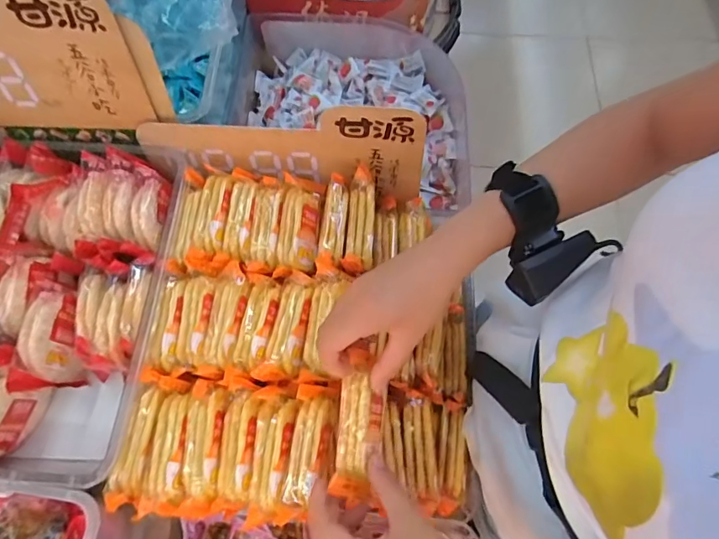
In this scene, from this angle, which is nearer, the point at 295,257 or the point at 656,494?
the point at 656,494

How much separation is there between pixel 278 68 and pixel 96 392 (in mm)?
505

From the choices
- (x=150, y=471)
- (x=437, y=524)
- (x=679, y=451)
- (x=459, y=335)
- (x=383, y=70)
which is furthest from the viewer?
(x=383, y=70)

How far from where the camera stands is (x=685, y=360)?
0.630 feet

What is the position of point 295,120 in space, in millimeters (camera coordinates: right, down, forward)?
(-84, -199, 624)

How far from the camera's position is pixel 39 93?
1.438 ft

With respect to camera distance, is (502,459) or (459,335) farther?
(459,335)

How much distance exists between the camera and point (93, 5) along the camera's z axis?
1.209ft

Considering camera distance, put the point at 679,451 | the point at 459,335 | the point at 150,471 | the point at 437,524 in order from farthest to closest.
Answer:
the point at 459,335 > the point at 437,524 > the point at 150,471 > the point at 679,451

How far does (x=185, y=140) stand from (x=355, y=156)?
0.165 meters

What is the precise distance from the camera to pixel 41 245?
45.4 centimetres

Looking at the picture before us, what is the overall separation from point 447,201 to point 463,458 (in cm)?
30.6

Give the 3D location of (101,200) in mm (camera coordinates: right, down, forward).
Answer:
(-235, -63, 437)

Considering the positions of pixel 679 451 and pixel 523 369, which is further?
pixel 523 369

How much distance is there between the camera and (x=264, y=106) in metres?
0.662

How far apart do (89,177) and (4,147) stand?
0.324 ft

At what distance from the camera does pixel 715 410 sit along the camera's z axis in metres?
0.180

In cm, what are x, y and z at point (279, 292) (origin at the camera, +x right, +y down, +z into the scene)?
(-7.1, 2.0, 42.7)

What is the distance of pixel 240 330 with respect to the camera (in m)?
0.414

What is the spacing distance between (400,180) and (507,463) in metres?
0.275

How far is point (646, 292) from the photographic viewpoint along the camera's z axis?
0.218 meters

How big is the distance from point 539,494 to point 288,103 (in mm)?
543

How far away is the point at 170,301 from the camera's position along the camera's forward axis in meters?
0.423
